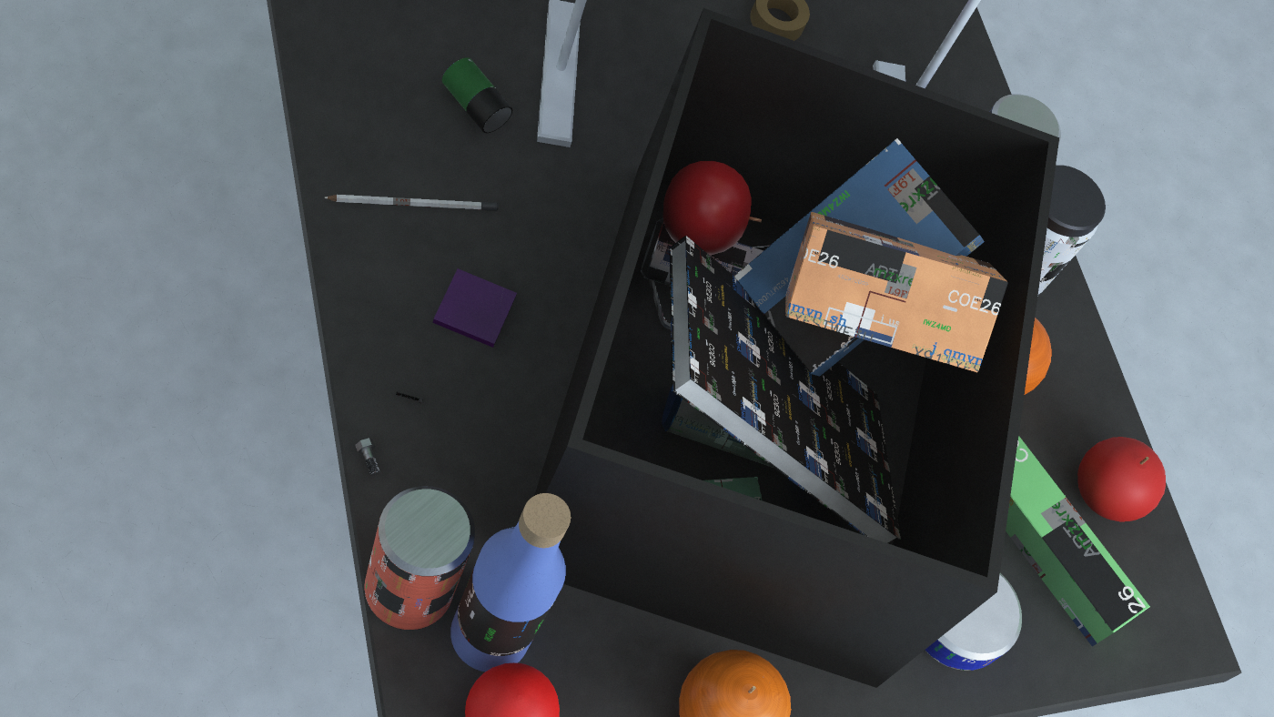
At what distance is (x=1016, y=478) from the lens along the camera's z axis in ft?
4.262

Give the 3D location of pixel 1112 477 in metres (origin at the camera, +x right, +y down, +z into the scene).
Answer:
(0.394, 0.098, 1.297)

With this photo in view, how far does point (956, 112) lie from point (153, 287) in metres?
1.156

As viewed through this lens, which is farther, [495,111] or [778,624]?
[495,111]

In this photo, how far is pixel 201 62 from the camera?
2.169 m

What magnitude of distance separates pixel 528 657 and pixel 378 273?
1.131ft

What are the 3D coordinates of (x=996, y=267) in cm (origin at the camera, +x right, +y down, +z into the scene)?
(28.9, -7.3, 125.8)

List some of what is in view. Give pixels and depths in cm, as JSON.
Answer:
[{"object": "bottle", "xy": [512, 586], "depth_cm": 102.3}]

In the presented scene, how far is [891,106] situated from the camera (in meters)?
1.245

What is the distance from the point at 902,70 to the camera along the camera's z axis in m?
1.520

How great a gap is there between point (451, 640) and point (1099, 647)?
1.746 ft

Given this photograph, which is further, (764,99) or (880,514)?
(764,99)

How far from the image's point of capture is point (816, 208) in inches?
47.05

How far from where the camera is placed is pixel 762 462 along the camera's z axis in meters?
1.262

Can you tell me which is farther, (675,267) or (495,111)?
(495,111)

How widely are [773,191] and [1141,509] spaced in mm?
410

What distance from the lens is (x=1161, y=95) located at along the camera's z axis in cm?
257.9

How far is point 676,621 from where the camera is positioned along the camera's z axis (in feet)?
3.963
